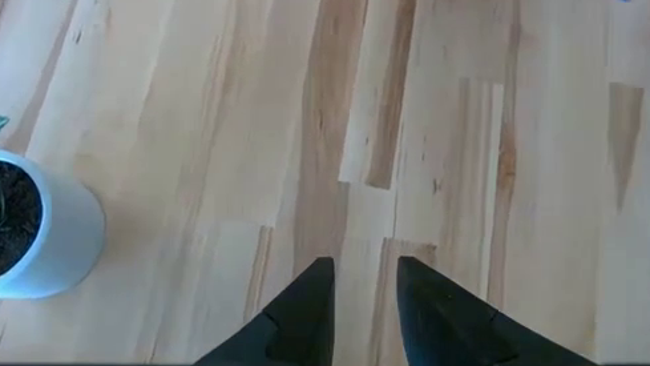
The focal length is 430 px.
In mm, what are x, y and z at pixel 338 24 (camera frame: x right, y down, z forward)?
(12, -145, 402)

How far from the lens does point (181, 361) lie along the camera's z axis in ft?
1.066

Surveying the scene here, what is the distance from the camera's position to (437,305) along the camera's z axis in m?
0.076

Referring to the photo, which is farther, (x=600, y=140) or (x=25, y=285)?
(x=600, y=140)

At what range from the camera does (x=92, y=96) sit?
383 mm

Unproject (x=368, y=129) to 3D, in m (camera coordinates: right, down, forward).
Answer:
(0.038, -0.046, 0.375)

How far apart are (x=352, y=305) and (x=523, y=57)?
0.884 feet

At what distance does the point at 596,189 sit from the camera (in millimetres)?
360

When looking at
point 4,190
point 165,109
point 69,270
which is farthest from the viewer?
point 165,109

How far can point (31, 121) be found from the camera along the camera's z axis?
37.7cm

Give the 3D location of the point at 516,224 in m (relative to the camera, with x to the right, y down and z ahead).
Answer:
(0.159, 0.034, 0.352)

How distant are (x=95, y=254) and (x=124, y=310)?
5.0 cm

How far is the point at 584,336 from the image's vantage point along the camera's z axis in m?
0.329

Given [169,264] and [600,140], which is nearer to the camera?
[169,264]

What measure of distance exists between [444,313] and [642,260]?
0.365m

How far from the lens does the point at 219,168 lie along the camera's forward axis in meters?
0.366

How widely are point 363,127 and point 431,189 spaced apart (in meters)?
0.079

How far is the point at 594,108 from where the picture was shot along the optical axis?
1.246ft

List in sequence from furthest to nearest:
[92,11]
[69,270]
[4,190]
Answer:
[92,11]
[69,270]
[4,190]

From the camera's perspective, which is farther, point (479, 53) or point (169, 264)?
point (479, 53)

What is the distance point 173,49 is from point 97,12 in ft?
0.271

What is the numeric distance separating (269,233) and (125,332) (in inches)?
5.30

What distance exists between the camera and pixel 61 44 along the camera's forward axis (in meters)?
0.396
